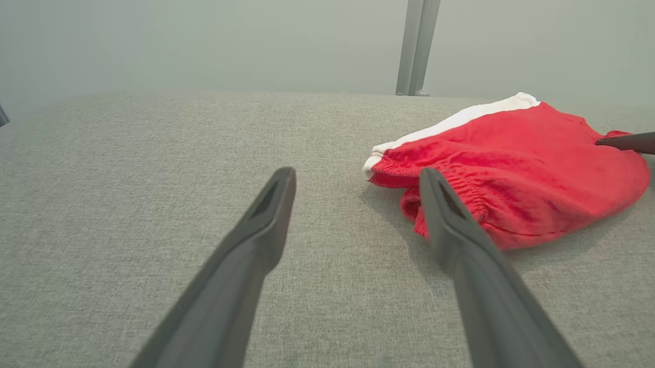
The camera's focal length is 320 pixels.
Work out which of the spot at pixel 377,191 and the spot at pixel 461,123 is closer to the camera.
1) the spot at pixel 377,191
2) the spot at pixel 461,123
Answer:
1
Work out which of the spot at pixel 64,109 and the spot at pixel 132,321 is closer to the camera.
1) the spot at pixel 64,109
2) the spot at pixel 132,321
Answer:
2
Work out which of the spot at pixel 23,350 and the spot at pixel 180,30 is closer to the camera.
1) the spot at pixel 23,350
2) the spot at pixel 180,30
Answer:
1
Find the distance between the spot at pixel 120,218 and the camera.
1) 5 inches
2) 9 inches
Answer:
2
